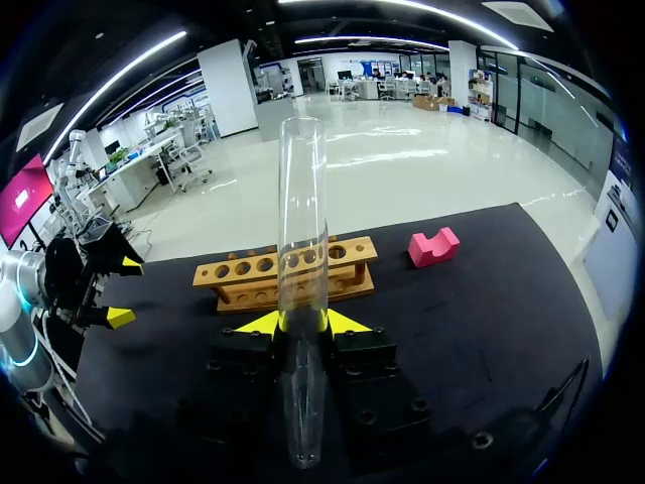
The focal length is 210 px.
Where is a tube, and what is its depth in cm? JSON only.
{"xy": [303, 281], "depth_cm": 10.1}
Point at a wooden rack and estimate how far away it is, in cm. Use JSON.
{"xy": [236, 274], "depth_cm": 24.9}
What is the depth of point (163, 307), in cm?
31.6
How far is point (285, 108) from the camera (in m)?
3.16
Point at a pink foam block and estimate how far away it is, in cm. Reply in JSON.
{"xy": [437, 249], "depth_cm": 30.6}
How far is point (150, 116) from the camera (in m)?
3.04
